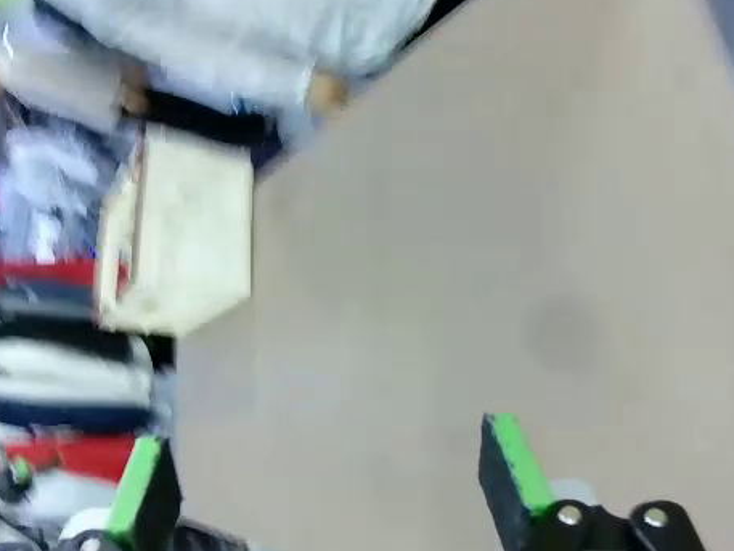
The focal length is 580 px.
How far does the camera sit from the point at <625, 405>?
The point at <625, 405> sits about 38.9 cm away.
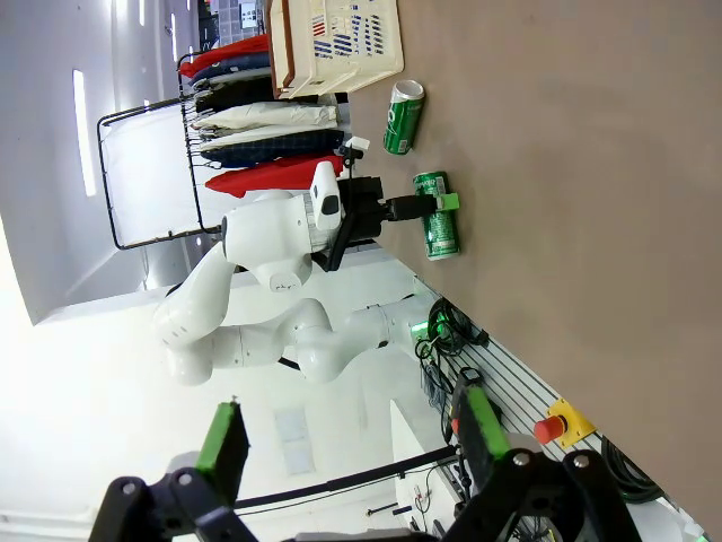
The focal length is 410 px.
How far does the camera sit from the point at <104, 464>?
The point at <104, 464> sits about 204.0 cm away.
